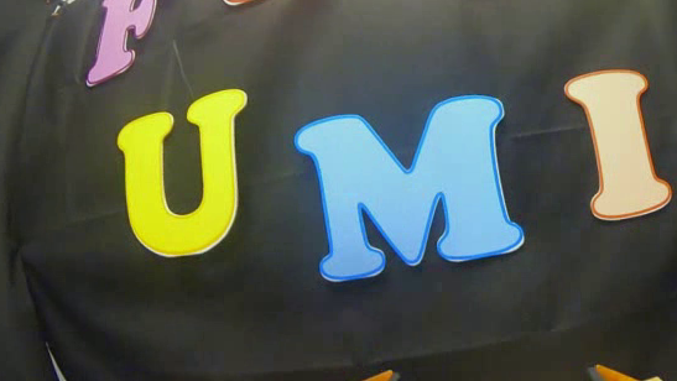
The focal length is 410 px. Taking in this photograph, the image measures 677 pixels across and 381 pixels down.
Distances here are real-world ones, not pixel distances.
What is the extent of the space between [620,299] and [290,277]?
585 millimetres

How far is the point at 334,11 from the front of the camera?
679 mm

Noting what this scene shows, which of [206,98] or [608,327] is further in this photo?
[206,98]

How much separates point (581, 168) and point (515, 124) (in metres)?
0.143

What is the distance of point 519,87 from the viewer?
0.601 metres

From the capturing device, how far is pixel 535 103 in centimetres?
59.4

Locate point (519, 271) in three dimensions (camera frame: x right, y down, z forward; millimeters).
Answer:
(291, 153, 585)

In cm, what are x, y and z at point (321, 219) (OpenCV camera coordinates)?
(-3.0, 5.4, 66.5)

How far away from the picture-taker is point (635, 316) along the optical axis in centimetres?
51.8

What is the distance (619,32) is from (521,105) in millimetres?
282

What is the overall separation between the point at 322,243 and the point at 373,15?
1.526ft

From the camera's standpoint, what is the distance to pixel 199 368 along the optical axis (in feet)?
2.298

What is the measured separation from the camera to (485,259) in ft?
1.973

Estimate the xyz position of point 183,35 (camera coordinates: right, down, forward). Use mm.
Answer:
(-359, -357, 733)

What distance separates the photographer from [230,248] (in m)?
0.692

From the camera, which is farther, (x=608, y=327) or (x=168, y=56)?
(x=168, y=56)

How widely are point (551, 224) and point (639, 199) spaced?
176 millimetres

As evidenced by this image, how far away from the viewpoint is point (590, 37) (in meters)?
0.572

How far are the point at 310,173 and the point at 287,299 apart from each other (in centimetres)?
24.8

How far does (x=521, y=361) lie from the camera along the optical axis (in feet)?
1.871
